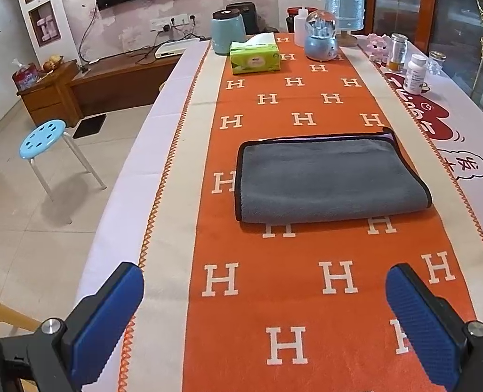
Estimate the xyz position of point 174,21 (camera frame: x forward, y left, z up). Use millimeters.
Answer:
(2021, 575, 1418)

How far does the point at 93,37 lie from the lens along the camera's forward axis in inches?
81.96

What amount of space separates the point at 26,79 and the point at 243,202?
2.51m

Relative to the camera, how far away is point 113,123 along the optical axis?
210.7cm

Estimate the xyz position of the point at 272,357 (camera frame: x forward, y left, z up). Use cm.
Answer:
(29.3, -3.3, -18.5)

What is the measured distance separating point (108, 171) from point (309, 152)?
1575 millimetres

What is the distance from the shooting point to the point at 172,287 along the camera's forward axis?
366 mm

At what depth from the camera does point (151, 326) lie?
331 millimetres

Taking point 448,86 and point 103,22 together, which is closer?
point 448,86

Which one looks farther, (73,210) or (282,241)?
(73,210)

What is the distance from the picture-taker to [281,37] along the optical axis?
3.103 ft

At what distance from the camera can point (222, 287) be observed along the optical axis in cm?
35.9

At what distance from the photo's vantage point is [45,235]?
4.768 feet

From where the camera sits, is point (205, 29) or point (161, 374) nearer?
point (161, 374)

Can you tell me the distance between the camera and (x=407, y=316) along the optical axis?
88 millimetres

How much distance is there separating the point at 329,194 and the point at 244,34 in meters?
0.68

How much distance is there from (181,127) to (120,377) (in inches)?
19.56
